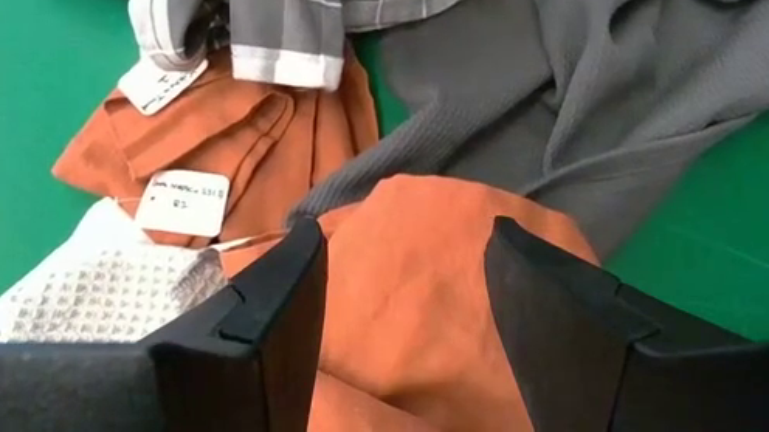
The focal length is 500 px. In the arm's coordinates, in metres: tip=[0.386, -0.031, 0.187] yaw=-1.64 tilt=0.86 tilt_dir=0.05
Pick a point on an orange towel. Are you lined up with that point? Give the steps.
Orange towel: pixel (431, 279)
Going straight down, the gripper lands at: (420, 322)
Offset right in the picture ~ 0.006 m
Offset up in the picture ~ 0.014 m
Picture right, in the arm's axes = (cos(yaw), sin(yaw)) = (cos(-1.64), sin(-1.64)) = (-0.069, -0.998)
Picture up, in the arm's axes = (-sin(yaw), cos(yaw)) = (0.998, -0.069)
Move = offset right * picture right + offset up * picture up = 0.006 * (-0.069, -0.998) + 0.014 * (0.998, -0.069) = (0.014, -0.007) m
New position = tip + move = (0.386, -0.031) + (0.014, -0.007) = (0.400, -0.038) m
Distance to move = sqrt(0.014**2 + (-0.007)**2) = 0.016 m
Lined up (within 0.02 m)? 0.016 < 0.02, so yes
